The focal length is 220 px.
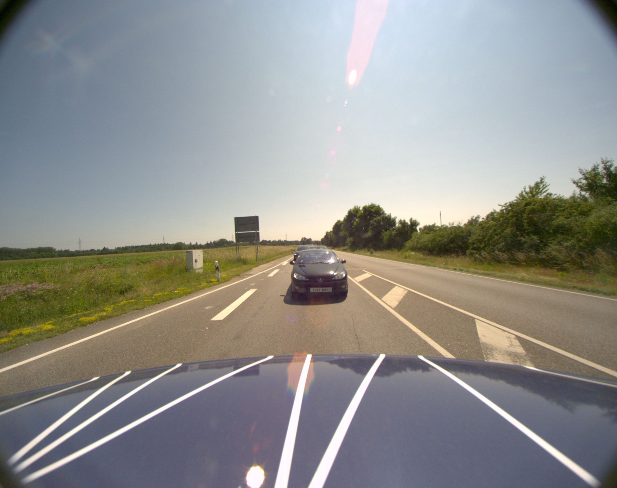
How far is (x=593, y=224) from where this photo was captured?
10.2 meters

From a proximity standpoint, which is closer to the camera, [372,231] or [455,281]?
[455,281]

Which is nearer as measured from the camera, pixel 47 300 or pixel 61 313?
pixel 61 313

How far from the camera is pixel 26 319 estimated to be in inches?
216

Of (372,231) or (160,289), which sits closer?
(160,289)

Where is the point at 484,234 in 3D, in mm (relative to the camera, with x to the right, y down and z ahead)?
(12427, -852, 15432)

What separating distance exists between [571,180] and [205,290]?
2323 centimetres

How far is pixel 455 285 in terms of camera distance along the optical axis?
321 inches

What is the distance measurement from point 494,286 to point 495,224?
10.5m

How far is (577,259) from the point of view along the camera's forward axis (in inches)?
401

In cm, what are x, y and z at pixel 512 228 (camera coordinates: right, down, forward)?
(1410, -127, 1507)

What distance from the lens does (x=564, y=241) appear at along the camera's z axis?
441 inches

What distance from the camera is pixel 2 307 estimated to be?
20.8 ft

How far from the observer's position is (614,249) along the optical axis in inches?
368

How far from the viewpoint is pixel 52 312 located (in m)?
5.94

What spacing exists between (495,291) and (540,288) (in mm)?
1665

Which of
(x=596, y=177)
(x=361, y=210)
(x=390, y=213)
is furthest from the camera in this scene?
(x=361, y=210)

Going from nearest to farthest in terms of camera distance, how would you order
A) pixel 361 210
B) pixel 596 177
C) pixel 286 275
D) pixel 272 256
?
1. pixel 286 275
2. pixel 596 177
3. pixel 272 256
4. pixel 361 210

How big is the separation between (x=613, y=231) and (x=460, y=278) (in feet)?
23.1

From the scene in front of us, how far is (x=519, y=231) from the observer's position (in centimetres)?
1355

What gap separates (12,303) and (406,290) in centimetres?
1246

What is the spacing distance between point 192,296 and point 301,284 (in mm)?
4261

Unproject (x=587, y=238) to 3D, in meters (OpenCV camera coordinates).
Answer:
(13.00, -0.35, 10.15)
